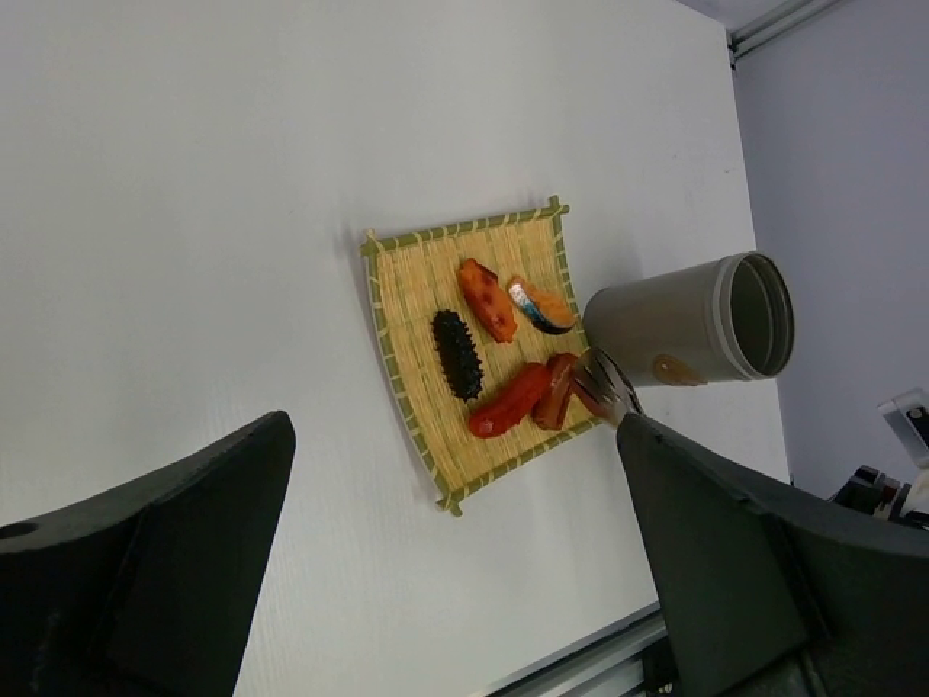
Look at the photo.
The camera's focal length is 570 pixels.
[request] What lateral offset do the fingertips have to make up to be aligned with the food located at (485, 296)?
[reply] Right by 1.6cm.
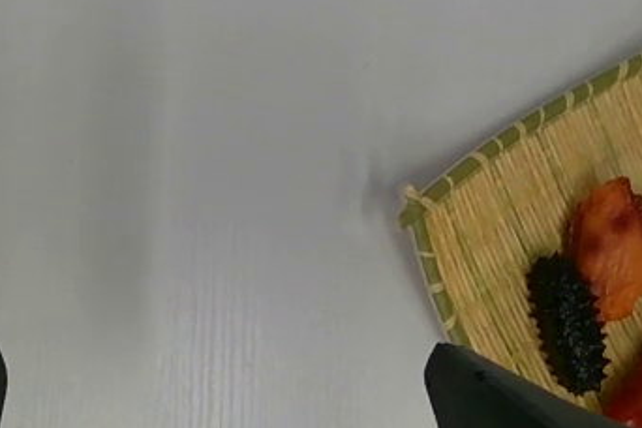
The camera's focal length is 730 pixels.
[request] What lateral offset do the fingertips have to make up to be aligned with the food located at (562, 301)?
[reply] Right by 16.7cm.
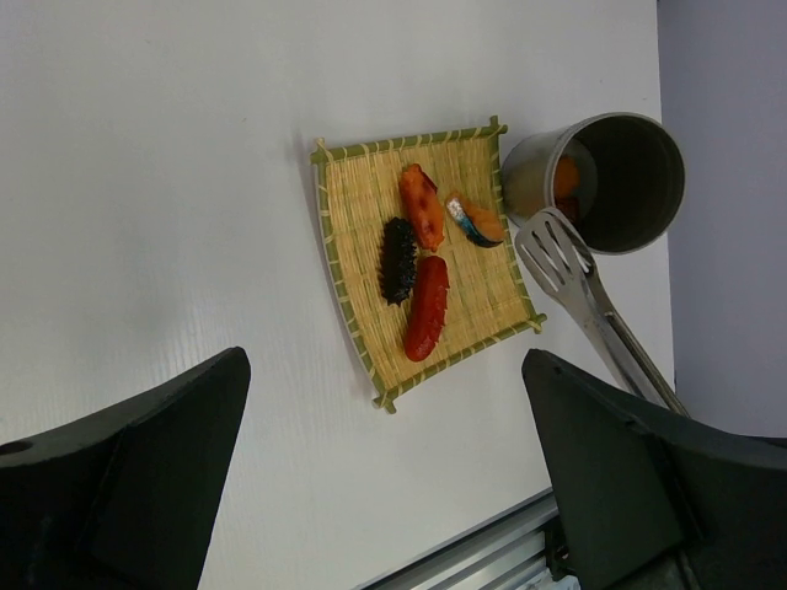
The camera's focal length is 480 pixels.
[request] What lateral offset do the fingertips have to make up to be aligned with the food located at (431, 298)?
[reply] Right by 3.1cm.
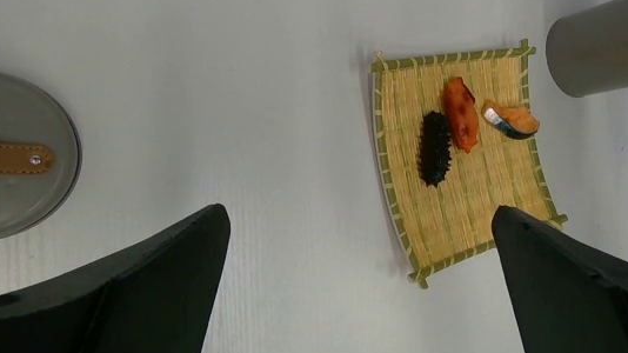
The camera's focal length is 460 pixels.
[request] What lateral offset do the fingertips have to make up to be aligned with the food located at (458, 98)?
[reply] Right by 8.9cm.
